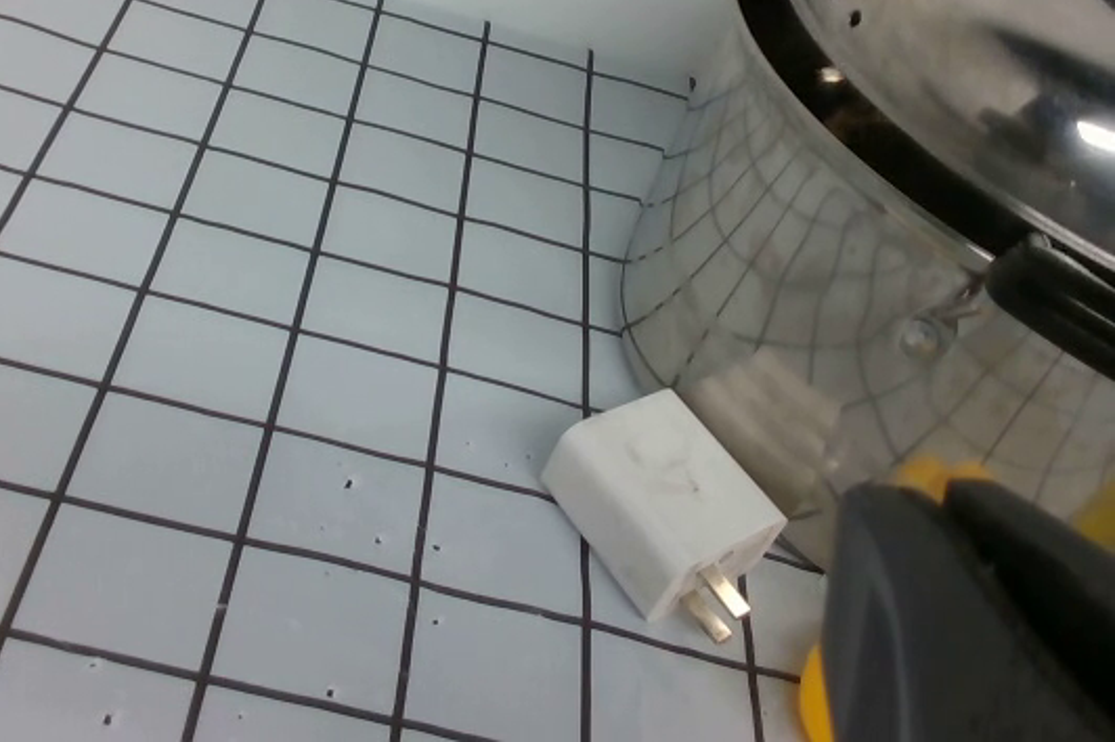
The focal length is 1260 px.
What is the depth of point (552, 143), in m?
0.541
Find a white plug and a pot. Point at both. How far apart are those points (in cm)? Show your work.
White plug: pixel (665, 529), depth ≈ 35.6 cm
Pot: pixel (822, 346), depth ≈ 36.8 cm
Difference in the image plane ≈ 6.9 cm
Depth difference = 36.8 − 35.6 = 1.2 cm
Straight-line distance = √(difference in the image plane² + depth difference²) = √(6.9² + 1.2²) = 7.0 cm
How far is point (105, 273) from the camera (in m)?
0.417
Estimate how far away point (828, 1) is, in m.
0.352
